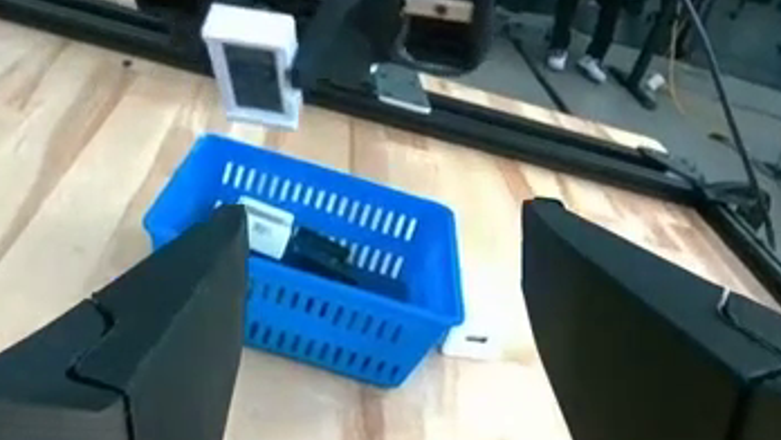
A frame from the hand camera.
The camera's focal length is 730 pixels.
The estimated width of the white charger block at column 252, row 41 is 0.032m.
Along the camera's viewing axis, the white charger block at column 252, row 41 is 0.283m out.
